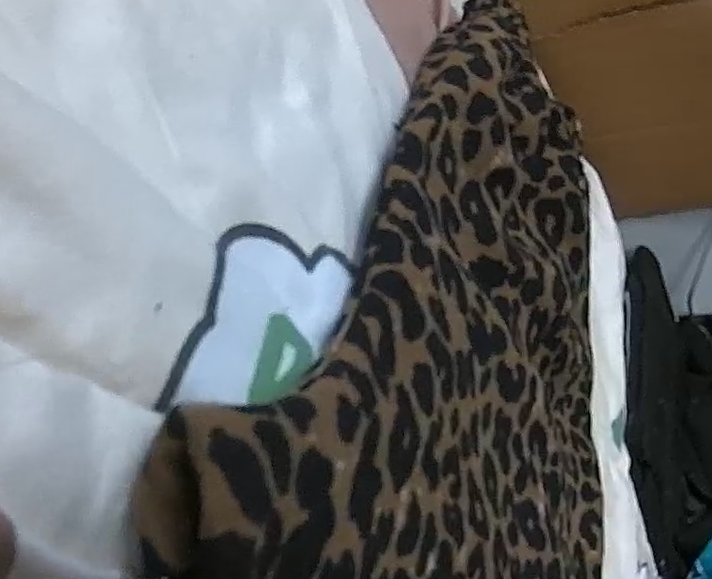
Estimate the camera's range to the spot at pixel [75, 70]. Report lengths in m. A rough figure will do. 0.14 m
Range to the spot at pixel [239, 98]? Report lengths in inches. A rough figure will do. 7 in
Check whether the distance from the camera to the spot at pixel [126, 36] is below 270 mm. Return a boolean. true
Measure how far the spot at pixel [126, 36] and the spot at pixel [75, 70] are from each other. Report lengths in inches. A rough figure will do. 1 in
